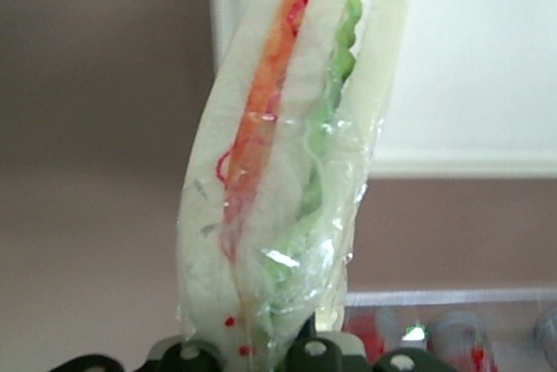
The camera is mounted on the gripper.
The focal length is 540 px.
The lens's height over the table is 31.6 cm.
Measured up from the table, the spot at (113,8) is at 0.0 cm.
